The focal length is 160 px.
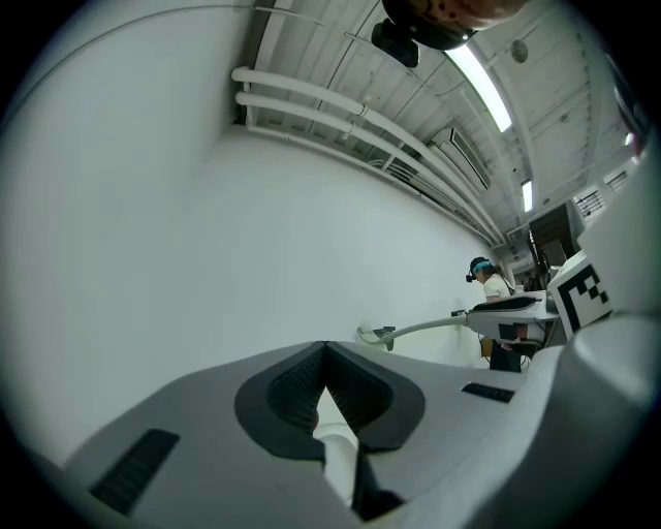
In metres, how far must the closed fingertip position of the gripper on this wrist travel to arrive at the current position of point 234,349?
0.652

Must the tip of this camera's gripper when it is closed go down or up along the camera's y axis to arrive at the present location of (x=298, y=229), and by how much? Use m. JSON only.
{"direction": "up", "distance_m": 0.252}

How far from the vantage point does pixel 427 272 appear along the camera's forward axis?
1.211m

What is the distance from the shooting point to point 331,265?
85.7 cm

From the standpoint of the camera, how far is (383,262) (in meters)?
1.025

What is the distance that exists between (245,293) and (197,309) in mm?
218

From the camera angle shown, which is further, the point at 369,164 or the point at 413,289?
the point at 369,164

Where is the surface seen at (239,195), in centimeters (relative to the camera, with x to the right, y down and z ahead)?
(-51.1, -39.7, 77.9)

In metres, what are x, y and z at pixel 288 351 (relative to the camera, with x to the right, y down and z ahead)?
(-0.025, 0.054, 0.089)

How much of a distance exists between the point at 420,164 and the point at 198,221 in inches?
72.73

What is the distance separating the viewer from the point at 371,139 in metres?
1.038

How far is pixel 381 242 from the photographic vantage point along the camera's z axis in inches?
42.92

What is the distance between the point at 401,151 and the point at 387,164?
223 mm

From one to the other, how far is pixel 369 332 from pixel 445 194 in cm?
210.3

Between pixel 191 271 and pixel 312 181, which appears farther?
pixel 312 181

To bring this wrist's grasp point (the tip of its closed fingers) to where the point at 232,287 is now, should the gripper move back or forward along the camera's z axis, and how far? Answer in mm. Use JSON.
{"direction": "forward", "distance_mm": 511}

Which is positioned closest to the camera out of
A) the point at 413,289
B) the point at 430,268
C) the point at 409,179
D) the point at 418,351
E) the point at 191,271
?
the point at 191,271

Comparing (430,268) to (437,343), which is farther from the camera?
(430,268)

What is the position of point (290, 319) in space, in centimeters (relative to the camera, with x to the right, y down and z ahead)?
(-17.1, 24.8, 67.4)

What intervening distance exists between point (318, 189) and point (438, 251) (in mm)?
1337

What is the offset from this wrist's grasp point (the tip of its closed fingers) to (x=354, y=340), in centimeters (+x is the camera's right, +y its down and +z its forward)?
(12.7, 33.5, 64.0)

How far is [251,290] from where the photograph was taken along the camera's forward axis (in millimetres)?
650

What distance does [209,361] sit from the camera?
1.573ft

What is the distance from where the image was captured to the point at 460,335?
1.132m

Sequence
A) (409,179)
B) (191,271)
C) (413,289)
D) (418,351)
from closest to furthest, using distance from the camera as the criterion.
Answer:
1. (191,271)
2. (418,351)
3. (413,289)
4. (409,179)

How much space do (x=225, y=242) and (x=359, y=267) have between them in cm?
74.3

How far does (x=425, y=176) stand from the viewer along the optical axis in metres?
1.379
